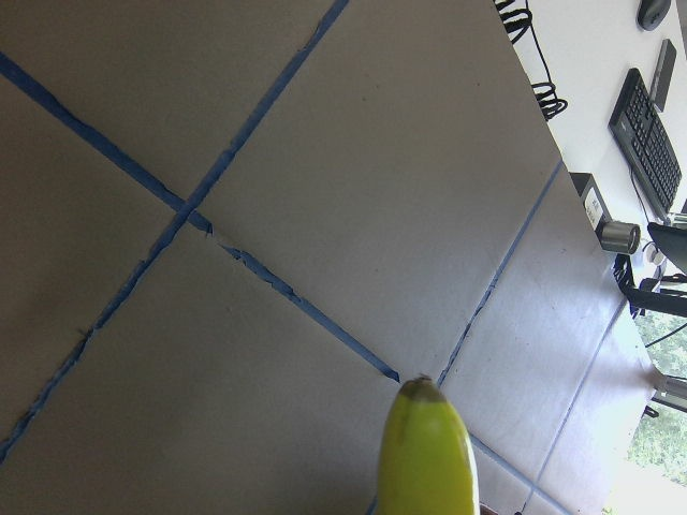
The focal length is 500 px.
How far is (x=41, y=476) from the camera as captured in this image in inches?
13.42

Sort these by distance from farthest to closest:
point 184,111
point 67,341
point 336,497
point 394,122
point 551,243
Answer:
point 551,243, point 336,497, point 394,122, point 184,111, point 67,341

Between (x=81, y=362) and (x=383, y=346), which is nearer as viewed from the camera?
(x=81, y=362)

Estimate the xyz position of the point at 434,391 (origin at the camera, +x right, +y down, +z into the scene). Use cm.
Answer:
(3.3, 4.8, 18.1)

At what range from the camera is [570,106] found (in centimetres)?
87.8

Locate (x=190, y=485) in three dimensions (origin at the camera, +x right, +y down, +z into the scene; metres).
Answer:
(-0.129, 0.190, 0.420)

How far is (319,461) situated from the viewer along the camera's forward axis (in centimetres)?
51.3

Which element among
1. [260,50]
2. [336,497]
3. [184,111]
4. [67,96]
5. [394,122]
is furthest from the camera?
[336,497]

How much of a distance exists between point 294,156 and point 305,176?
0.021 meters

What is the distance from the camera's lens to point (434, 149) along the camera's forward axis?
54.0cm

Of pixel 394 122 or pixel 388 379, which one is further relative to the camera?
pixel 388 379

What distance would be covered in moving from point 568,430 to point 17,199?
3.068 ft

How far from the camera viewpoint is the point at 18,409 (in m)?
0.324

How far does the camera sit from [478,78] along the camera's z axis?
1.855 ft

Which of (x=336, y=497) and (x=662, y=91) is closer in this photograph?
(x=336, y=497)

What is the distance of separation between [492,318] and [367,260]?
258mm

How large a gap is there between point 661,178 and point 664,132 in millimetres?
111

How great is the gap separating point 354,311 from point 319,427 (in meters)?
0.122

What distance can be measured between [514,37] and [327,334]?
0.459 meters

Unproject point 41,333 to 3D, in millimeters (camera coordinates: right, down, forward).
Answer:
(-198, 48, 325)

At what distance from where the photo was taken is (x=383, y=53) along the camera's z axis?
470 millimetres

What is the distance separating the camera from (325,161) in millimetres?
449

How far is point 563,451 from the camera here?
92.0cm
